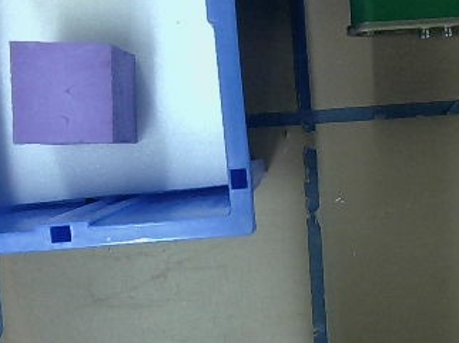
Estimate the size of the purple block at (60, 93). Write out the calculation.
Physical size ~ 7.4 cm
Edges: (12, 93), (134, 93)
Size in pixels = 134 - 12 = 122 px
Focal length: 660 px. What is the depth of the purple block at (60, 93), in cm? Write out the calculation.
Distance from the camera = focal length * physical size / size in pixels = 660 * 7.4 / 122 = 40.0 cm
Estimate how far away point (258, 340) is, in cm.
48.7
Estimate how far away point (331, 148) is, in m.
0.470
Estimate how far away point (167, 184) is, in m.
0.446
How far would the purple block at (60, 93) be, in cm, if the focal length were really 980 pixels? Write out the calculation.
Distance from the camera = focal length * physical size / size in pixels = 980 * 7.4 / 122 = 59.4 cm
